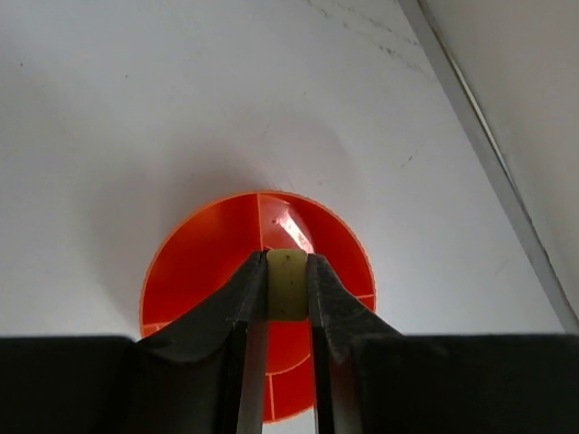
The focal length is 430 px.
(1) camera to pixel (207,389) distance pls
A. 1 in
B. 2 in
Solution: B. 2 in
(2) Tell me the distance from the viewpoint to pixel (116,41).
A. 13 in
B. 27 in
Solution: A. 13 in
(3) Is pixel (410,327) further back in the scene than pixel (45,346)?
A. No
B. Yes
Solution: B. Yes
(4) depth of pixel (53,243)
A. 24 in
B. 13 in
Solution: B. 13 in
